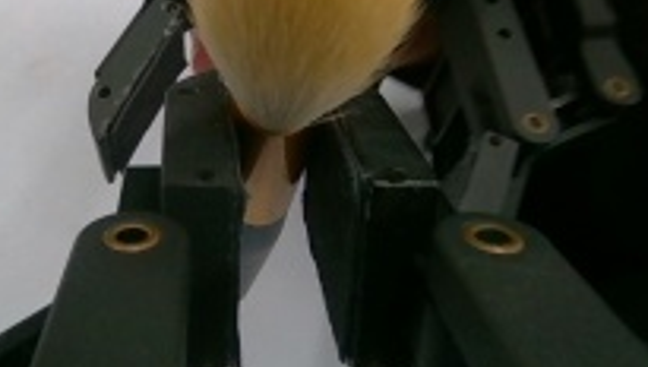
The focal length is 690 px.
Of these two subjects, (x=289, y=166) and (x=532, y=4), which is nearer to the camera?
(x=289, y=166)

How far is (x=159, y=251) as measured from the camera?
0.072 meters

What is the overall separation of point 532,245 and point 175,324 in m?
0.041

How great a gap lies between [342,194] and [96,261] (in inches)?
1.31

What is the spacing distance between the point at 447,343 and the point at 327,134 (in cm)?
3.3

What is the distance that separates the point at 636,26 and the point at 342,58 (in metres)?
0.270

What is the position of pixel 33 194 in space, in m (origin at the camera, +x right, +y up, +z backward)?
(-0.110, -0.005, -0.247)

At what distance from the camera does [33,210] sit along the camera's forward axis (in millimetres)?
244

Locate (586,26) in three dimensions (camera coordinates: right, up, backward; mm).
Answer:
(60, 37, -170)

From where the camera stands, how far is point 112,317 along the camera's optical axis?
0.204ft

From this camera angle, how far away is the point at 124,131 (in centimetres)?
15.7

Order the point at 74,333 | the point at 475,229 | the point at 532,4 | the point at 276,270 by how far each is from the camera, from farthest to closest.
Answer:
the point at 276,270
the point at 532,4
the point at 475,229
the point at 74,333

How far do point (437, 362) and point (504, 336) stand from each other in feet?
0.060

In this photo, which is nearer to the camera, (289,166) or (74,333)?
(74,333)

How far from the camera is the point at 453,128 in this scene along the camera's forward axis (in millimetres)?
171

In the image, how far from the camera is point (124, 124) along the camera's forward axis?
15.6cm

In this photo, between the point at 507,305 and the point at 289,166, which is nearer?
the point at 507,305

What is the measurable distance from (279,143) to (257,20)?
0.099 ft

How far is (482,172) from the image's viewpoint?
154 mm

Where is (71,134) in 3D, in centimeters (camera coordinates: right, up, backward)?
(-10.5, 2.0, -27.1)

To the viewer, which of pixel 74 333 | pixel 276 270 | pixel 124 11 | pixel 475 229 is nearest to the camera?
pixel 74 333

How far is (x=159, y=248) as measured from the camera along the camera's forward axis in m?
0.073

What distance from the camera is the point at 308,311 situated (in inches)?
11.45
